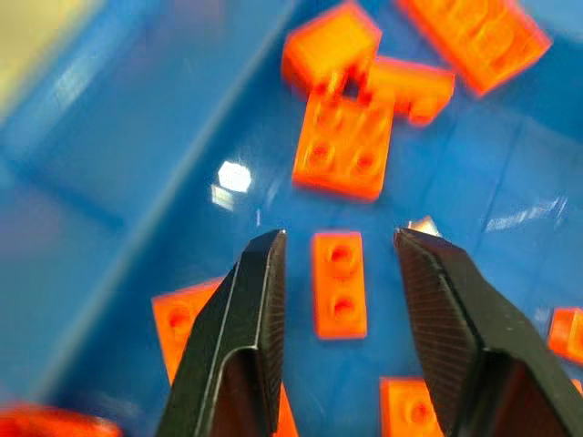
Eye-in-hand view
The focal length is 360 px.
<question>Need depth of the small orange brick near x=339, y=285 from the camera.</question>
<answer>4.6 inches</answer>
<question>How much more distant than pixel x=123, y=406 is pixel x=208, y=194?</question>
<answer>1.1 inches</answer>
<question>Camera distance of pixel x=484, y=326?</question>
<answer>2.4 inches</answer>
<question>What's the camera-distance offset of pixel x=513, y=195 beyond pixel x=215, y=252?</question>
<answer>0.9 inches</answer>
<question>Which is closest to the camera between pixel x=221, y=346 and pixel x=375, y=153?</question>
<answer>pixel x=221, y=346</answer>
